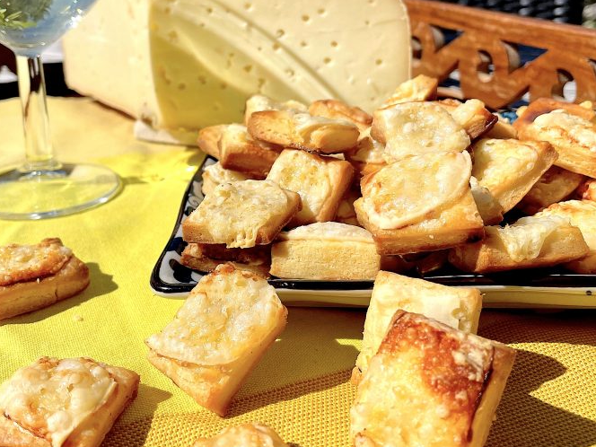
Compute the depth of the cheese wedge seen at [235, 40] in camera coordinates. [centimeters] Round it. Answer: 53
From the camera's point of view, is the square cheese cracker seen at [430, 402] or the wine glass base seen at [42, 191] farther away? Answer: wine glass base
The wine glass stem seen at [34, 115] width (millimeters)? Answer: 10
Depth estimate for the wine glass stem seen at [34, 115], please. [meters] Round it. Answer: 0.47
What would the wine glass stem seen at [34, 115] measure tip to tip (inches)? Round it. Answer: 2
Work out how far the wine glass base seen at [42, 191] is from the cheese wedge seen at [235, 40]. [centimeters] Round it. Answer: 12
